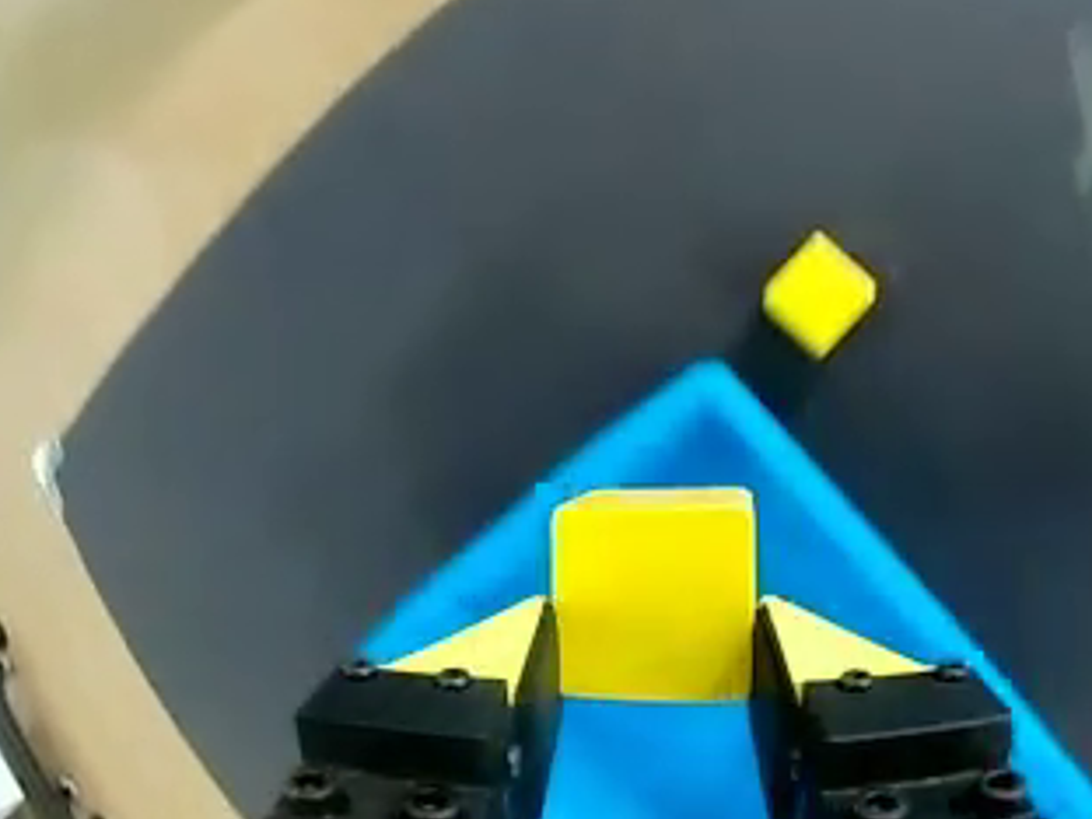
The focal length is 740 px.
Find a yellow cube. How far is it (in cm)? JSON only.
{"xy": [817, 295], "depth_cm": 26.4}
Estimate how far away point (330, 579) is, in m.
0.310
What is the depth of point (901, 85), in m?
0.293
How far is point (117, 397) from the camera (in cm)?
34.2
